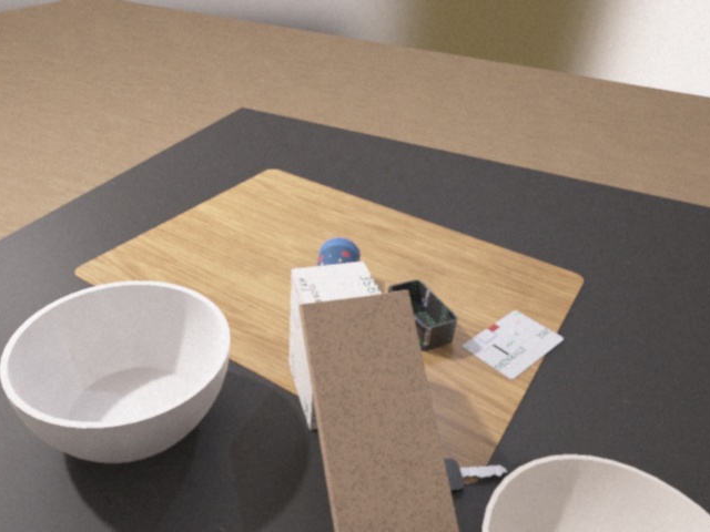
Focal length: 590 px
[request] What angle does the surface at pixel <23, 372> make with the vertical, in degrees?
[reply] 14°
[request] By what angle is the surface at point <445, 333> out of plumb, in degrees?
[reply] 0°
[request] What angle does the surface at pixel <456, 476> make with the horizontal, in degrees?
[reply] 1°
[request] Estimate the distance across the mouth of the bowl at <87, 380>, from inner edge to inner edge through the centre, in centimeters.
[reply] 14 centimeters
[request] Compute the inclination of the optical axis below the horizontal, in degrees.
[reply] 33°
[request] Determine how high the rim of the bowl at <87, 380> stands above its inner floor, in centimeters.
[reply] 6 centimeters
